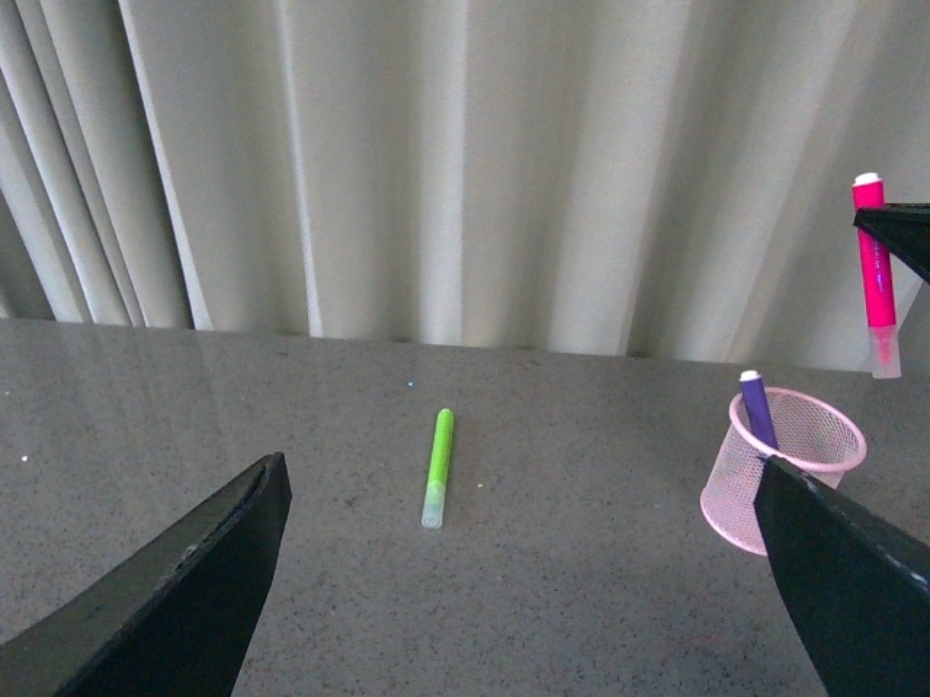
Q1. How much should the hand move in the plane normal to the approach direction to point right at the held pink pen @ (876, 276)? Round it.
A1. Right by 21 centimeters, down by 4 centimeters.

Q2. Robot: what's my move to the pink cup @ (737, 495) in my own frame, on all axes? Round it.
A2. Right by 19 centimeters, down by 23 centimeters, forward by 24 centimeters.

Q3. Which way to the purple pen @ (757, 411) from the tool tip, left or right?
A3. Right.

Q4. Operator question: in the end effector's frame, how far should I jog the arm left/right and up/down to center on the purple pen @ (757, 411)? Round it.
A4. Right by 21 centimeters, down by 18 centimeters.

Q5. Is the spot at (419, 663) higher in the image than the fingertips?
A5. No.

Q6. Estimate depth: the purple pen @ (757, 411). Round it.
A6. About 43 centimeters.

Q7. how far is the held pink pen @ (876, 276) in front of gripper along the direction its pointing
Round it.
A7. About 20 centimeters.

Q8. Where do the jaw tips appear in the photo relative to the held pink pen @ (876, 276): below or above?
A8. Below.

